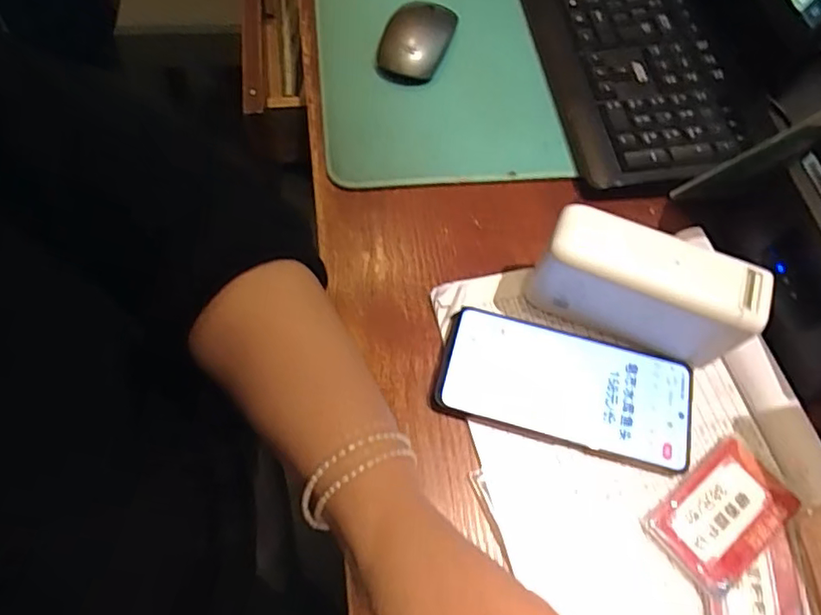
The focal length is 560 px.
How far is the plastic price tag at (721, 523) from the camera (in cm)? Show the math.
Edges: (768, 470), (676, 563)
Physical size across the view ≈ 7.9 cm
Size in pixels = √((768 - 676)² + (563 - 470)²) = 131 px
Depth = focal length · physical size / size in pixels = 560 · 7.9 / 131 = 33.8 cm
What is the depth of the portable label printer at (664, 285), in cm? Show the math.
Edges: (546, 249), (763, 331)
Physical size across the view ≈ 15.3 cm
Size in pixels = √((763 - 546)² + (331 - 249)²) = 232 px
Depth = focal length · physical size / size in pixels = 560 · 15.3 / 232 = 36.9 cm
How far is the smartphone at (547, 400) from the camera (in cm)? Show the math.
Edges: (441, 355), (690, 421)
Physical size across the view ≈ 17.3 cm
Size in pixels = √((690 - 441)² + (421 - 355)²) = 258 px
Depth = focal length · physical size / size in pixels = 560 · 17.3 / 258 = 37.6 cm
